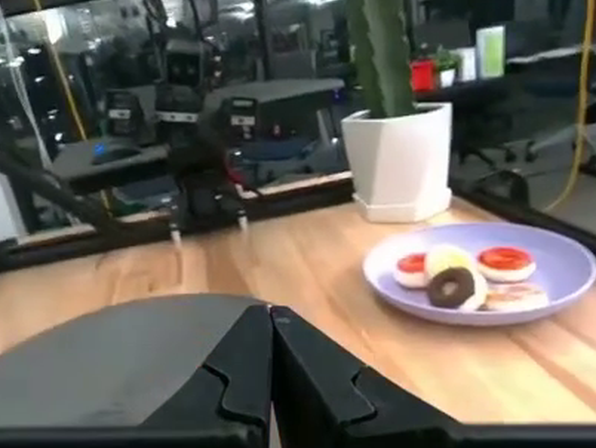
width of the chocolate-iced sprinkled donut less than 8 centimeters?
yes
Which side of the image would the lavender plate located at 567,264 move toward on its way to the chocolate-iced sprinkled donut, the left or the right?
left
